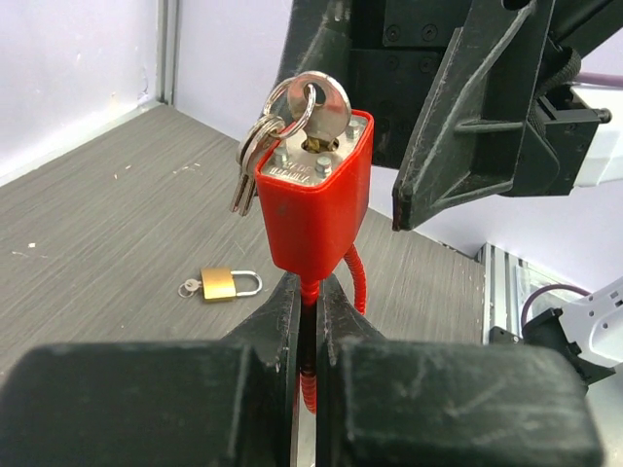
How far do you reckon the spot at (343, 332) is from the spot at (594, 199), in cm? ~73.4 centimeters.
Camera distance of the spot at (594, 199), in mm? ~641 millimeters.
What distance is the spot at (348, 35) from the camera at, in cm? ~15.3 centimeters.
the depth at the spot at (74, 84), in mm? ~586 millimeters.
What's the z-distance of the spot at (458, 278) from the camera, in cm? ~66.5 centimeters.
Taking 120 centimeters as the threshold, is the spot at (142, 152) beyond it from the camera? No.
